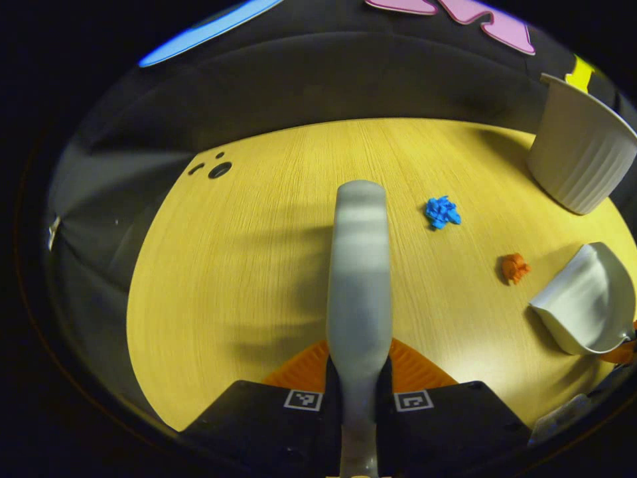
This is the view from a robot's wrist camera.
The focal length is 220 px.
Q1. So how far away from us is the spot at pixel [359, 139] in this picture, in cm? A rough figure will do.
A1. 34 cm.

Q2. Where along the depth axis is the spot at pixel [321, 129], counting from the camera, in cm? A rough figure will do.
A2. 39 cm.

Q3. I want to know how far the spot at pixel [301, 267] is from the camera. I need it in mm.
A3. 212 mm.

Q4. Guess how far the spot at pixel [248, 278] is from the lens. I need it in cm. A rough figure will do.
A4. 21 cm.

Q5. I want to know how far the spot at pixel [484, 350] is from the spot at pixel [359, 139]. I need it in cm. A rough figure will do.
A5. 40 cm.

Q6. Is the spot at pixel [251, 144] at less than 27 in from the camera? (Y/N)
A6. Y.

